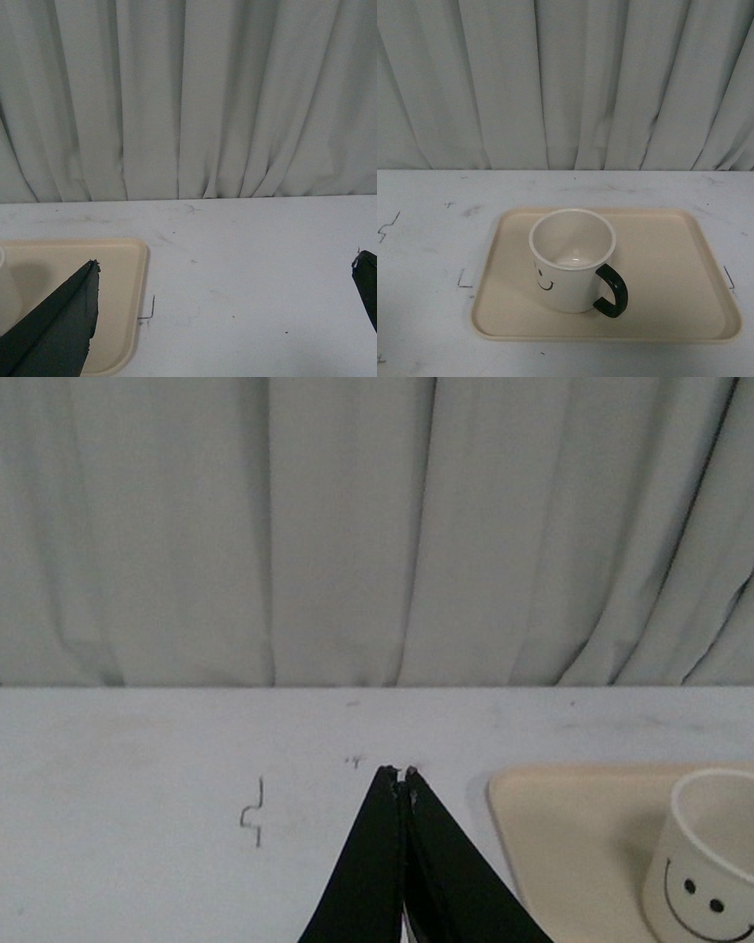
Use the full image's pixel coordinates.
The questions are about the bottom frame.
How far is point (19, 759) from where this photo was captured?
1.611 ft

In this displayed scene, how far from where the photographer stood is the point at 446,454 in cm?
46.4

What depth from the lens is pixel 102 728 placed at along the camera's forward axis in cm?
53.1

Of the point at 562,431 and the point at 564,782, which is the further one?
the point at 564,782

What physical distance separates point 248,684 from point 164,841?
0.636 feet

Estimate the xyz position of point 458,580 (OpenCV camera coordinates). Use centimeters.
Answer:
(6.9, -6.8, 53.4)

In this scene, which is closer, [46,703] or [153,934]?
[153,934]

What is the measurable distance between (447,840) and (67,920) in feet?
1.25

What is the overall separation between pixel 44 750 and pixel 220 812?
0.561ft

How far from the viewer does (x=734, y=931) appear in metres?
0.34

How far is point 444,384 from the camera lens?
43.4cm

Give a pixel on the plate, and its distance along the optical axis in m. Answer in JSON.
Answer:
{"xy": [561, 847], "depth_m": 0.454}

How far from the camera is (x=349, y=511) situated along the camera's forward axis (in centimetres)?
48.4

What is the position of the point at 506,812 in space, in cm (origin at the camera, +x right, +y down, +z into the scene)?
(9.7, 11.5, 48.0)

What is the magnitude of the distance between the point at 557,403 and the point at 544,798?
298mm

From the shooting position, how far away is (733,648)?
61.7cm

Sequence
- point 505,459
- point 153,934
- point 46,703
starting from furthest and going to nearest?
point 46,703, point 505,459, point 153,934

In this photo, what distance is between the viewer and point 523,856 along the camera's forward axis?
1.456ft
